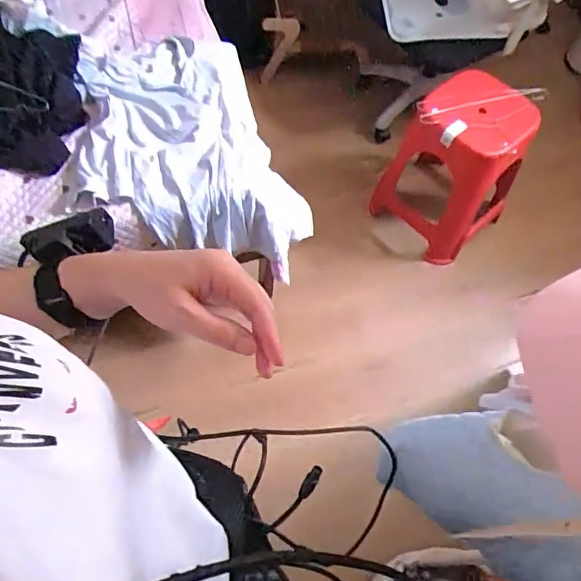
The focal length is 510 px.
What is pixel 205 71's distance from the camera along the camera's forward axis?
4.140ft

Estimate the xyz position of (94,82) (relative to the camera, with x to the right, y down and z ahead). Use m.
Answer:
(-0.455, -0.483, 1.180)

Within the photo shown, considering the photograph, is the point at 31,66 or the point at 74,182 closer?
the point at 74,182

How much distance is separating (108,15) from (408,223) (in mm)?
1181

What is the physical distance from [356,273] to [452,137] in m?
0.525

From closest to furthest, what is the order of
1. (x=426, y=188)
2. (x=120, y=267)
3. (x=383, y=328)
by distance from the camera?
(x=120, y=267) < (x=383, y=328) < (x=426, y=188)

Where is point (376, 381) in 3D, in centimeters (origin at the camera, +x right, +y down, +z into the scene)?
(26.7, 28.0, 156.9)

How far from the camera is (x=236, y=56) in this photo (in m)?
1.299

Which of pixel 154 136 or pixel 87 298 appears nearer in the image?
pixel 87 298

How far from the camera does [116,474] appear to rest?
0.299m

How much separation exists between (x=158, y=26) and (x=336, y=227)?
103.1 centimetres

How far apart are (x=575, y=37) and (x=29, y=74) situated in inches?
79.11

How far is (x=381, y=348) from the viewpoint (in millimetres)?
1596

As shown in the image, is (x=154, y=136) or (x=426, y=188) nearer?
(x=154, y=136)

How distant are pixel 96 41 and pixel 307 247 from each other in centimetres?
87.4

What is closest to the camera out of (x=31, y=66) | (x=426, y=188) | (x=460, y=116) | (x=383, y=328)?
(x=31, y=66)

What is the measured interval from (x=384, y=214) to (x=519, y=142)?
2.013ft

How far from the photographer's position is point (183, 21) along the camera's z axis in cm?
130.6

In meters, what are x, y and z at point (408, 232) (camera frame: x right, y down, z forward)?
(0.442, -0.216, 1.906)

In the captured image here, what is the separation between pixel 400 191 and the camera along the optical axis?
192.9 centimetres

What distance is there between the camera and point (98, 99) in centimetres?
116.1

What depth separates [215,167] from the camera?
1140 mm

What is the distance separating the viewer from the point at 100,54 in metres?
1.226
